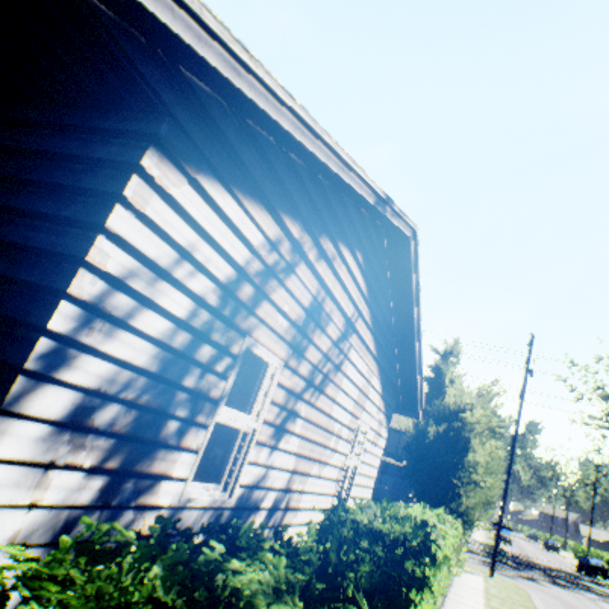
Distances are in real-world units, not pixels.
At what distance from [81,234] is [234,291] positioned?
1621 mm

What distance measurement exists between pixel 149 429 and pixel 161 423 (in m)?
0.13

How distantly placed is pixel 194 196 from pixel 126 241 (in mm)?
722

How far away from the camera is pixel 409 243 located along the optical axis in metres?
8.32

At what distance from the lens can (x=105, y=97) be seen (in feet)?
11.7

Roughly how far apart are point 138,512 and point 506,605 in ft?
55.4

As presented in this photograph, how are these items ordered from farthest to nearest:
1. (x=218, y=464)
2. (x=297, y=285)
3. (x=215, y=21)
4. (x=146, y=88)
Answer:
(x=218, y=464)
(x=297, y=285)
(x=146, y=88)
(x=215, y=21)

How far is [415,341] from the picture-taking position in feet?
34.3

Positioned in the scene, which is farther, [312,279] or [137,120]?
[312,279]

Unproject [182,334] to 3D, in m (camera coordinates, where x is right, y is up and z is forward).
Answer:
(-0.96, -0.22, 4.13)

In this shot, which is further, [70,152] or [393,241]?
[393,241]

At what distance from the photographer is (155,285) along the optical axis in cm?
373

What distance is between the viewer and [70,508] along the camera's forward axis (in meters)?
3.52

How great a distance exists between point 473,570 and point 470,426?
1042 cm

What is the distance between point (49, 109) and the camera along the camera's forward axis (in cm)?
389

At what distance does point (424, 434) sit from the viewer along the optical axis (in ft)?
56.1

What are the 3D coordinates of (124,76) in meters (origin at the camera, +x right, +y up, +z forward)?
(-1.14, 1.48, 3.22)

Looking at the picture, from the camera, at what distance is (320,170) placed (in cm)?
546

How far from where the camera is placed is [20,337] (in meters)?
3.07

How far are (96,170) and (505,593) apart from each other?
71.0 ft

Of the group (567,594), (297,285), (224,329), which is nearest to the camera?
(224,329)

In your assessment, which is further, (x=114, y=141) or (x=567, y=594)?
(x=567, y=594)

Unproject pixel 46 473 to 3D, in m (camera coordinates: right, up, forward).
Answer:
(-1.53, -1.01, 3.28)
